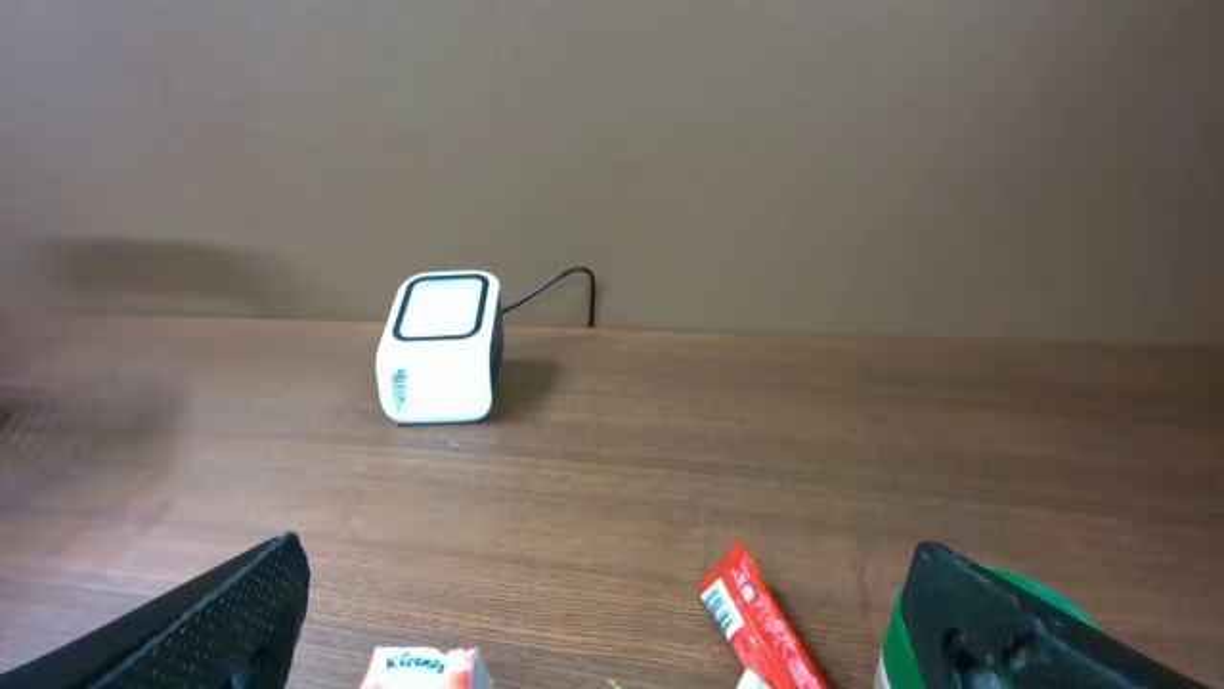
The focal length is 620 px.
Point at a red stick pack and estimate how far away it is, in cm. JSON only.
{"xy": [764, 617], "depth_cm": 28.6}
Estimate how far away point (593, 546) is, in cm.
36.4
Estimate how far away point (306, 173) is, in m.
0.633
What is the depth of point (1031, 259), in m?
0.552
